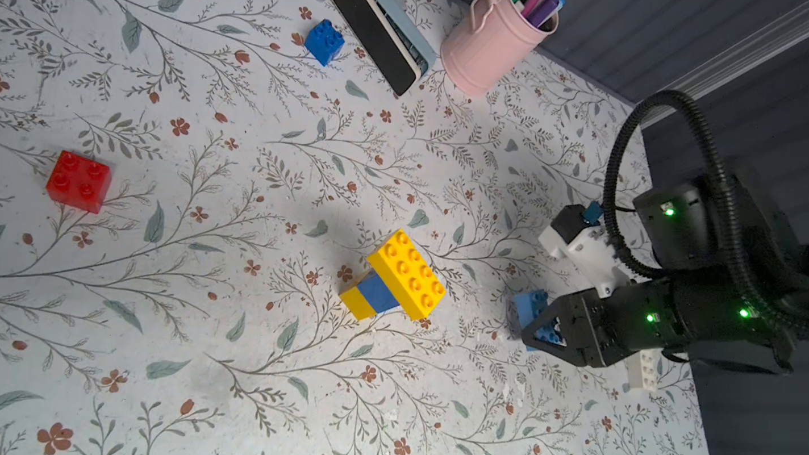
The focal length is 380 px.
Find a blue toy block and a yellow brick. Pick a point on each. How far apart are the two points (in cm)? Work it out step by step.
Blue toy block: at (325, 41), depth ≈ 42.1 cm
Yellow brick: at (404, 271), depth ≈ 29.8 cm
Difference in the image plane ≈ 25.0 cm
Depth difference = 42.1 − 29.8 = 12.3 cm
Straight-line distance = √(difference in the image plane² + depth difference²) = √(25.0² + 12.3²) = 27.9 cm
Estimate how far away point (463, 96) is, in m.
0.542
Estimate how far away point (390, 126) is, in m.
0.464
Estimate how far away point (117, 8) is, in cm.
34.6
